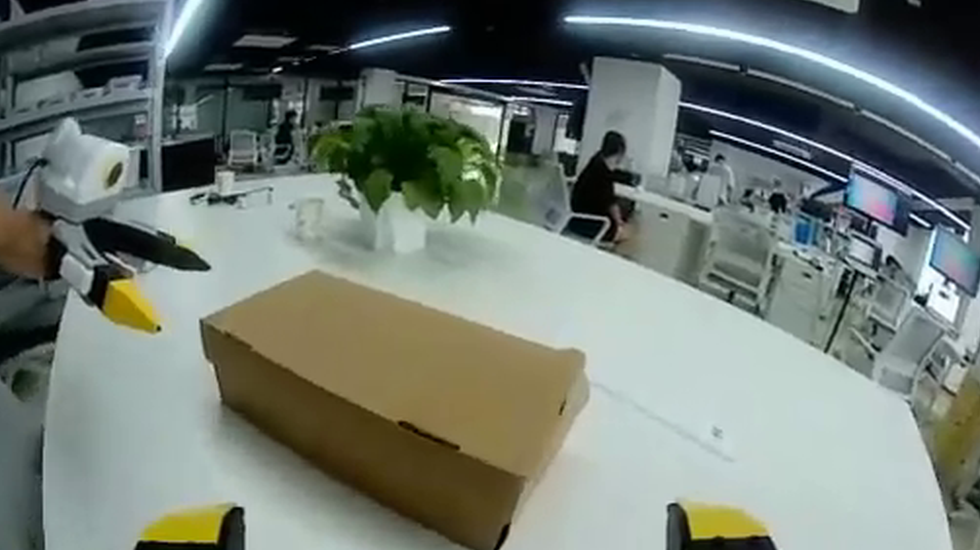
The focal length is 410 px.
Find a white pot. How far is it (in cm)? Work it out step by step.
Position in the image: (399, 229)
Endpoints: (364, 224), (426, 224)
Size in pixels = 426 - 364 = 62 px
True size ~ 12.6 cm
Depth = focal length * true size / size in pixels = 410 * 12.6 / 62 = 83.3 cm
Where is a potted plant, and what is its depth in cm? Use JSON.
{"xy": [412, 166], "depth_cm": 68.3}
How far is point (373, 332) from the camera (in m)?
0.330
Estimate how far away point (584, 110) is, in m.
4.956
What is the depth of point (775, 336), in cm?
68.6
